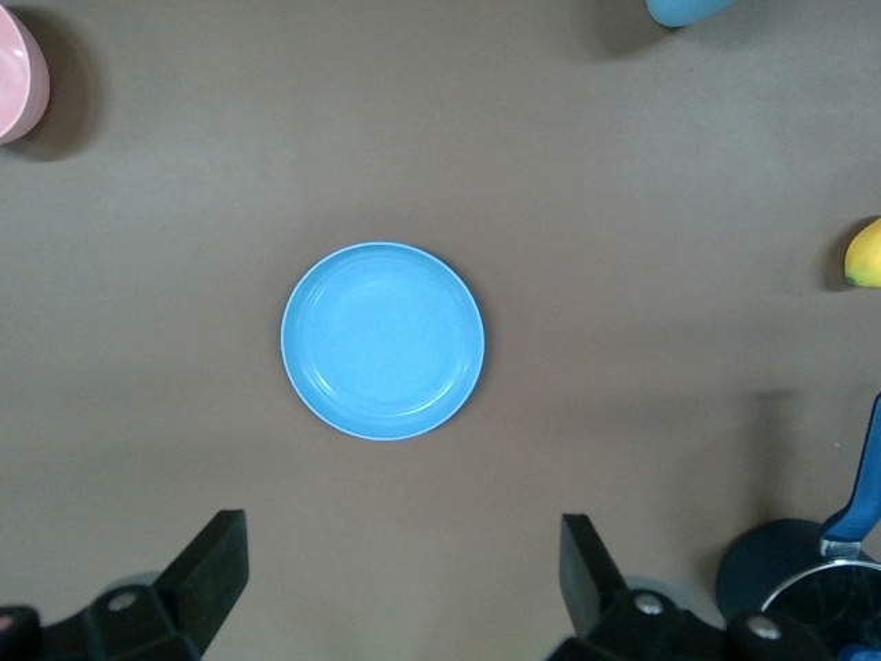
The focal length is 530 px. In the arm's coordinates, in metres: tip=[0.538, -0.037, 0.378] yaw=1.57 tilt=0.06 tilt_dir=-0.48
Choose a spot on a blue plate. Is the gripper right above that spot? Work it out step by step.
Blue plate: at (380, 324)
Spot straight below the gripper: (439, 328)
Error right in the picture ≈ -0.060 m
Error up in the picture ≈ 0.005 m
Picture right, in the arm's axes = (cos(yaw), sin(yaw)) = (cos(1.57), sin(1.57)) = (0.001, 1.000)
Picture up, in the arm's axes = (-sin(yaw), cos(yaw)) = (-1.000, 0.001)
Move = error right * picture right + error up * picture up = -0.060 * (0.001, 1.000) + 0.005 * (-1.000, 0.001) = (-0.005, -0.060) m
Target = tip + move = (0.538, -0.037) + (-0.005, -0.060) = (0.533, -0.097) m
Distance to move = sqrt((-0.005)^2 + (-0.060)^2) = 0.060 m
Lined up (within 0.02 m)? 0.060 >= 0.02, so no
